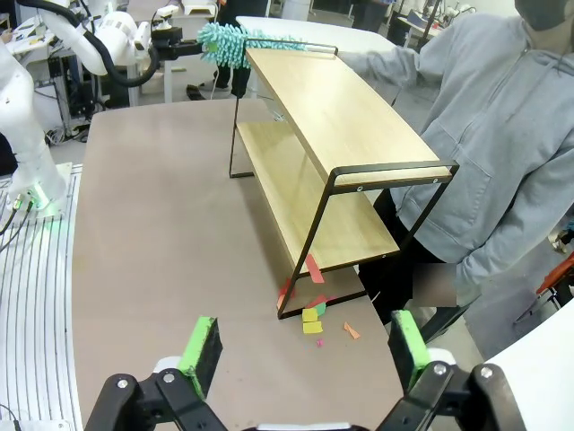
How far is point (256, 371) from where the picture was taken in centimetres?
52.1

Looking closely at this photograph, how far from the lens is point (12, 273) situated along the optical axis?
25.38 inches

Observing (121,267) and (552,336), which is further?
(552,336)

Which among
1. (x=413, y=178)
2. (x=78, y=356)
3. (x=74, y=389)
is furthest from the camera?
(x=74, y=389)

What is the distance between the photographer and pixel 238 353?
1.758 ft

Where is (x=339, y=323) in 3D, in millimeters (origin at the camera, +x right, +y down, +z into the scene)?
(106, 197, 610)

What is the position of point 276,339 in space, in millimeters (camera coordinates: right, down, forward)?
(-16, 213, 566)

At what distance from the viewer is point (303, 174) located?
2.054ft

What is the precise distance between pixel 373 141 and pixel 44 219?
0.91m

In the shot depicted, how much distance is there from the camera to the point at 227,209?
2.440ft

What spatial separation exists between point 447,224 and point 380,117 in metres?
0.38

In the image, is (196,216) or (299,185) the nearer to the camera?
(299,185)

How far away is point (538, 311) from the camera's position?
1852 millimetres

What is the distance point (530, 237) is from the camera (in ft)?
1.87

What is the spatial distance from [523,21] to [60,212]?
1.26 meters

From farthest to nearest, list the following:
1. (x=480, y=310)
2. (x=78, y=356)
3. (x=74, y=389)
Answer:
(x=480, y=310) → (x=74, y=389) → (x=78, y=356)

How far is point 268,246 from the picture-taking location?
70.1cm

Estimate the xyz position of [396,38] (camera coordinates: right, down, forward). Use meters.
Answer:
(1.548, -2.568, 3.806)

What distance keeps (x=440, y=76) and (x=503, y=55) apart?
0.727 feet

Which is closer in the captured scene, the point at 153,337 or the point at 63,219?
the point at 153,337

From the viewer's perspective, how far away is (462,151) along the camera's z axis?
61.8 centimetres

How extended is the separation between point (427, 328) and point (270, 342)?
3.342 ft

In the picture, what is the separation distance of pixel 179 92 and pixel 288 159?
95.06 inches
